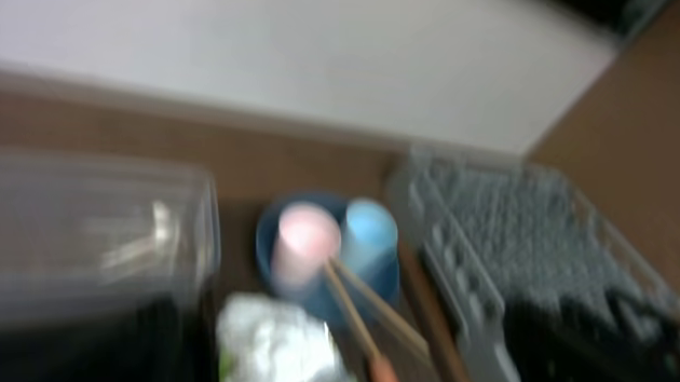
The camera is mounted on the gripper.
> Would the point at column 372, row 330 be farther from the viewpoint than the point at column 43, row 87? True or false?
false
> How far off is the point at column 491, row 349 from whoever took this picture? Reply in plain English.
Somewhere near 0.451 m.
> depth from camera for the point at column 592, row 223
Reply in plain English.
Maybe 0.786 m.
> What distance separates the point at column 318, row 190 from the point at column 532, row 29? Reply in plain English.
About 0.586 m.
> Compare the depth of the point at column 532, row 29 and the point at column 318, row 190. Which is farther? Reply in plain English.
The point at column 532, row 29 is the farther one.
